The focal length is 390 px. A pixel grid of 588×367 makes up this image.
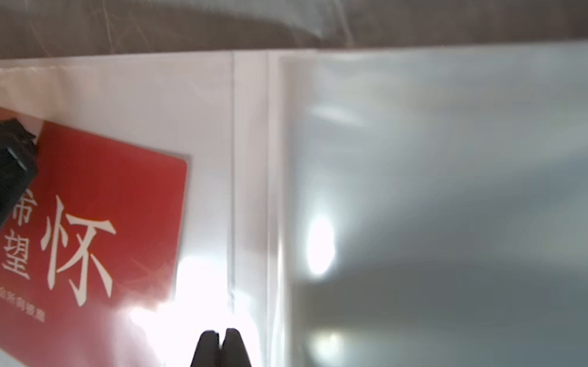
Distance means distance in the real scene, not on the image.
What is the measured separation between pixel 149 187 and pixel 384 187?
0.235 ft

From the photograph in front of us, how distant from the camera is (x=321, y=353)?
11.5cm

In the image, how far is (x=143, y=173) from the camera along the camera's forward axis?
0.404 feet

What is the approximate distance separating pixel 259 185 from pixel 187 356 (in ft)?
0.19

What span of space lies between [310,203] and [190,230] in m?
0.04

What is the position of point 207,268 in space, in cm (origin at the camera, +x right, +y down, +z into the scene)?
(-2.7, 2.4, 12.2)

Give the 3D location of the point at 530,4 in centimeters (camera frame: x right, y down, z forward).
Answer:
(4.7, -3.4, 8.6)

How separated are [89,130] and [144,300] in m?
0.06

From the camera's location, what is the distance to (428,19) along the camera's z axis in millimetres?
94

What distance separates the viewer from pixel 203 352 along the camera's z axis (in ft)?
0.29

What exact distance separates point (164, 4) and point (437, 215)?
0.10 m

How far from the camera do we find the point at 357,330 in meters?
0.11

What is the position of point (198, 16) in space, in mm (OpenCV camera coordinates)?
(-31, -51, 122)

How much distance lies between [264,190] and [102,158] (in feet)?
0.20

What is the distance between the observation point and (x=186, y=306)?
12.6cm

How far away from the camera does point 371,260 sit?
105 mm

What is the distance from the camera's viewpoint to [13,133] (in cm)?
10.9

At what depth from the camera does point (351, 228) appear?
105mm
